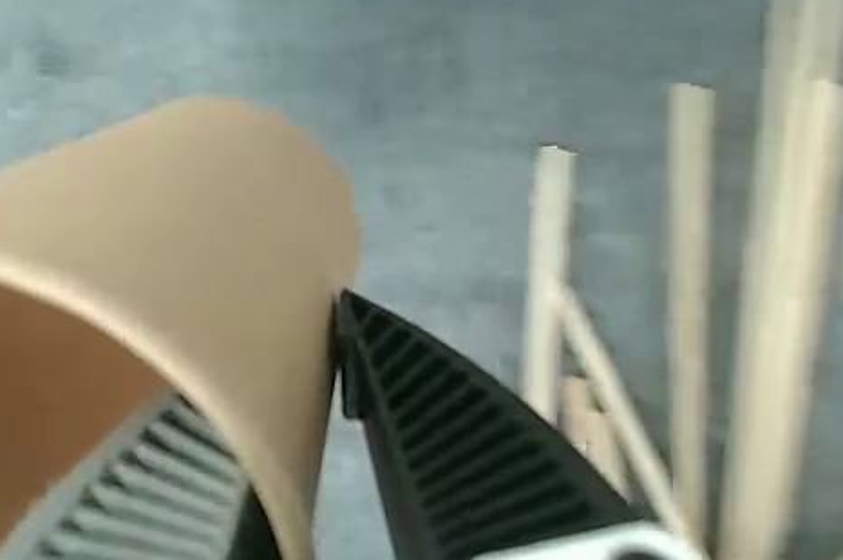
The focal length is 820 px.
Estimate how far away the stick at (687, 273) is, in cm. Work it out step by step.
Actual span: about 12.9 cm
Edges: (684, 513), (691, 85)
Span in pixels = sqrt((691 - 684)^2 + (513 - 85)^2) = 428 px
Depth = focal length * actual span / span in pixels = 820 * 12.9 / 428 = 24.7 cm
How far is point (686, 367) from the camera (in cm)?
24.4
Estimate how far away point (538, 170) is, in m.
0.248
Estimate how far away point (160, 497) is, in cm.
9.0
